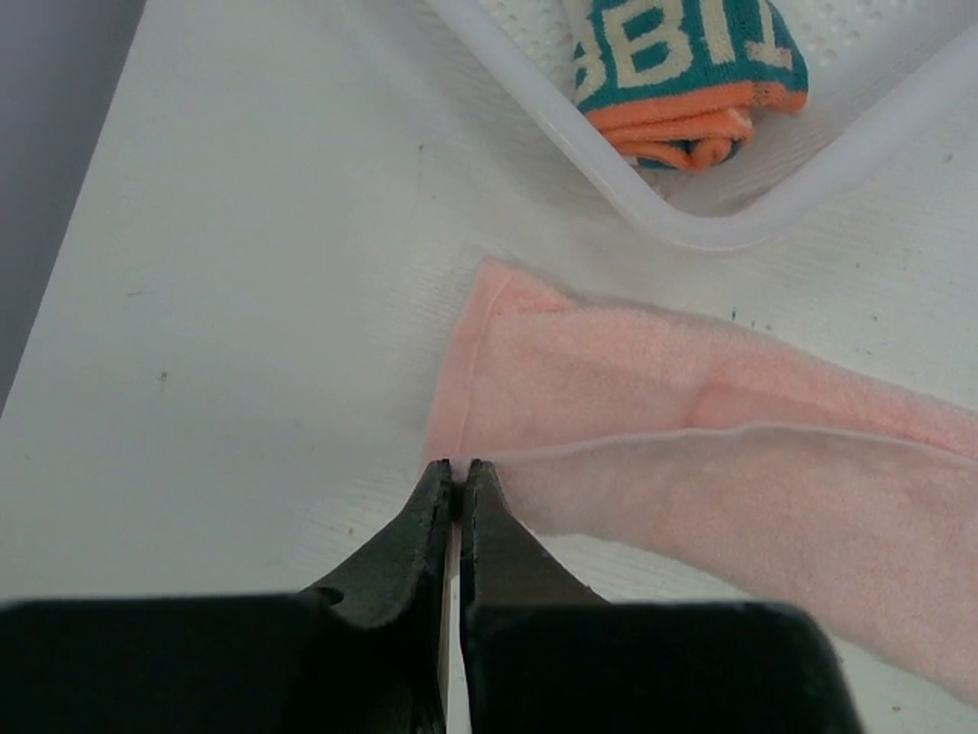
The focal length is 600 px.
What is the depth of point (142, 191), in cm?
32.5
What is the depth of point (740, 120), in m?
0.251
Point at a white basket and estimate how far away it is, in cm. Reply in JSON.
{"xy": [891, 61], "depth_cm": 30.2}
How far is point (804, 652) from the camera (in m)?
0.032
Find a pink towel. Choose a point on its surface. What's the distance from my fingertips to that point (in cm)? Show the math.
Where the fingertips would meet: pixel (465, 470), depth ≈ 14.8 cm
Pink towel: pixel (844, 519), depth ≈ 27.8 cm
Ahead = object depth − fingertip depth = 27.8 − 14.8 = 13.0 cm
Right of the fingertips ≈ 17.1 cm
Down from the fingertips ≈ 4.5 cm
Distance = √(ahead² + right² + down²) = √(13.0² + 17.1² + 4.5²) = 21.9 cm
